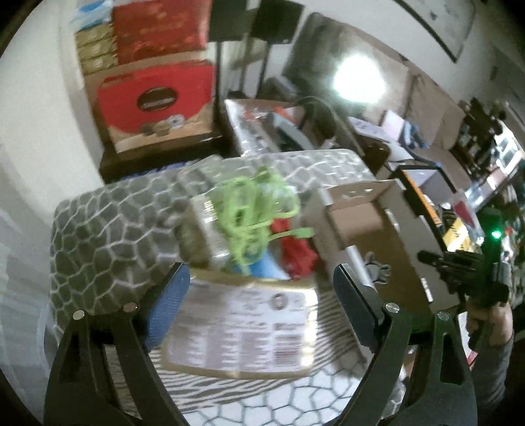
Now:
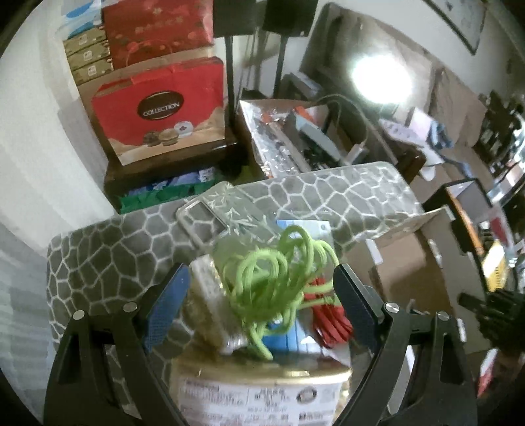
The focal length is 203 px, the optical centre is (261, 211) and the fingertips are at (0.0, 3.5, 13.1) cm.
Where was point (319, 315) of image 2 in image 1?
[287, 247]
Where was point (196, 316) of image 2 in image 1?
[190, 244]
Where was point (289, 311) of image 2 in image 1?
[261, 235]
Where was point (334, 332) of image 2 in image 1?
[301, 263]
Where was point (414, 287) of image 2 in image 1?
[372, 243]
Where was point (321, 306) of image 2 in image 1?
[288, 237]
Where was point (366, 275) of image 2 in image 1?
[321, 215]
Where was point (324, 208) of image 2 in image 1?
[291, 177]
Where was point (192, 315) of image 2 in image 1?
[187, 244]
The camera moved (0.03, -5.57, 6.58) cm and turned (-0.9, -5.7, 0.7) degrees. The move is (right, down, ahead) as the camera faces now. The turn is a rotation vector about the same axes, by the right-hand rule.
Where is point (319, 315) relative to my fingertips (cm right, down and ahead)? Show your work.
Same point in image 1: (287, 247)
Lens distortion: too large to triangulate
Depth by eye ≈ 15.7 cm
Right of the camera ≈ 5.1 cm
Down from the camera ≈ 9.2 cm
From the fingertips = (right, down, depth) - fingertips = (5.1, 9.2, 15.7) - (0.0, 3.5, 13.1) = (5.1, 5.7, 2.6) cm
Would closing now pinch that exact spot? no
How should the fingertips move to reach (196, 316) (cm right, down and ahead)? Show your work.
Same point in image 1: (190, 244)
Lens distortion: too large to triangulate
Depth by eye ≈ 14.9 cm
Right of the camera ≈ -5.5 cm
Down from the camera ≈ 8.9 cm
From the fingertips = (right, down, depth) - fingertips = (-5.5, 8.9, 14.9) - (0.0, 3.5, 13.1) = (-5.5, 5.4, 1.8) cm
Would closing now pinch that exact spot? no
